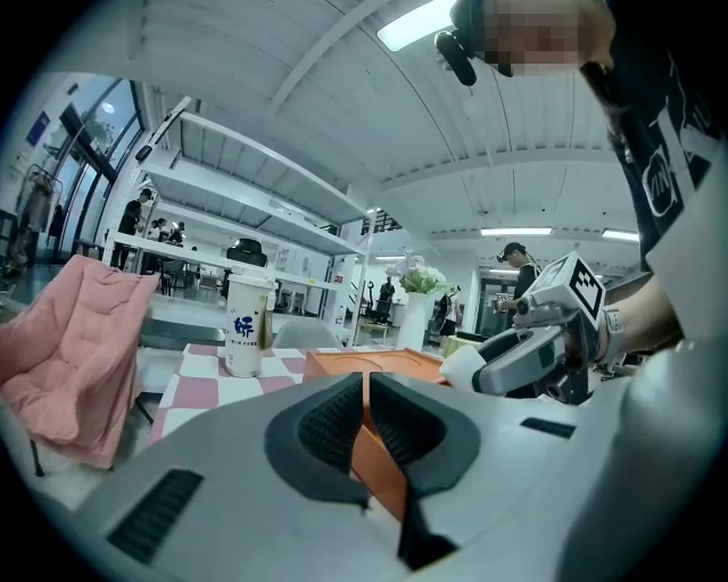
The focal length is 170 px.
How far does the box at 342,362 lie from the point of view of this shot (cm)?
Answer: 26.9
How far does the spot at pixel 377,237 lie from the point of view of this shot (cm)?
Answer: 477.5
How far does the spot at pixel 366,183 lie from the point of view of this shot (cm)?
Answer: 239.6
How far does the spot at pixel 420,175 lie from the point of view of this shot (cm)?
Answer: 207.6
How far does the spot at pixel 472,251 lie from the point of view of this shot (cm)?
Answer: 425.4
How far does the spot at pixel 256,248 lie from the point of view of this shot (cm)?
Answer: 191.9
